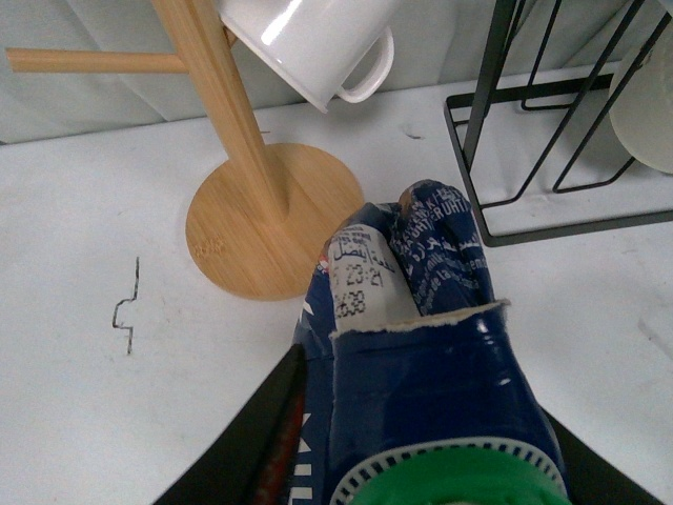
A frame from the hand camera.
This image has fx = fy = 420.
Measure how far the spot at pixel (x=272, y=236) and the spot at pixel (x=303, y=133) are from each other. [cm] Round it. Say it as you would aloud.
Ten centimetres
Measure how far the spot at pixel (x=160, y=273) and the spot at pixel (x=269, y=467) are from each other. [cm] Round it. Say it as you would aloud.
Twenty-six centimetres
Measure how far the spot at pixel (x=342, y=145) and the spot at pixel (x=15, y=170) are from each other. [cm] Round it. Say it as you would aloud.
Twenty-eight centimetres
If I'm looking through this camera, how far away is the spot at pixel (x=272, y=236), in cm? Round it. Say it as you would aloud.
Twenty-eight centimetres
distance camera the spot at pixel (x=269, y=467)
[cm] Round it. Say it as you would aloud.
Seven centimetres
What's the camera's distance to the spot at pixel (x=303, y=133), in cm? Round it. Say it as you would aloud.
Thirty-four centimetres
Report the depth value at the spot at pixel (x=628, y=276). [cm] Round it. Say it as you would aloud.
Twenty-six centimetres
